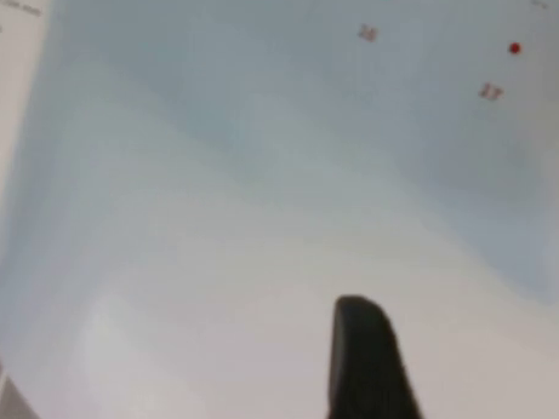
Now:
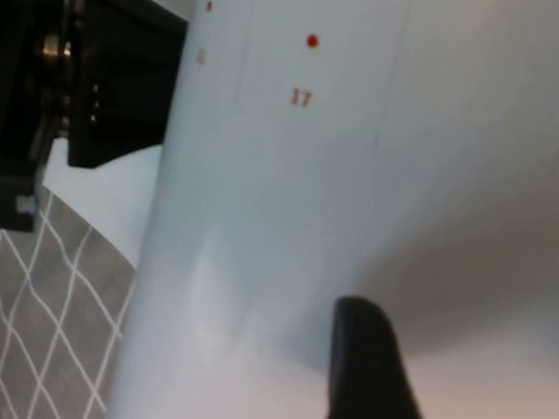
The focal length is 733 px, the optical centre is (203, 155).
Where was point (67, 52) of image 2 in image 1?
out of view
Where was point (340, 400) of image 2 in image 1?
on the gripper
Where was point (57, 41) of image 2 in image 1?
out of view
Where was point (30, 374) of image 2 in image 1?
out of view
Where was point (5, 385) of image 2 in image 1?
out of view
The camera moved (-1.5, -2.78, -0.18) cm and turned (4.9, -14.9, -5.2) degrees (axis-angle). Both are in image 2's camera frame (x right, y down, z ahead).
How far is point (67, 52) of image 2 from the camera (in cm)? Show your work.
Same point in image 1: out of view, so can't triangulate
Depth by eye ≈ 23.3 cm
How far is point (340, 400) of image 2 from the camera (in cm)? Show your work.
Same point in image 1: it moves with the camera, so can't triangulate
Depth by eye ≈ 8.5 cm
